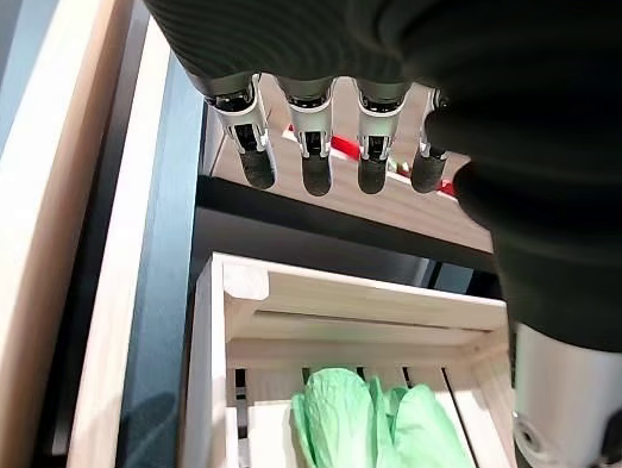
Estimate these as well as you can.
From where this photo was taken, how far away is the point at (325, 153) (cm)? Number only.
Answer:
17.3
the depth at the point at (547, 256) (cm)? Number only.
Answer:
6.6
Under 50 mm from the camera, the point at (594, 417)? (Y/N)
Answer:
N
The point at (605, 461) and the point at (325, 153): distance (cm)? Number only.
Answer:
15.2
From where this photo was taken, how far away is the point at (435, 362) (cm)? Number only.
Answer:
50.6
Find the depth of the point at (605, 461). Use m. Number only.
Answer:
0.098
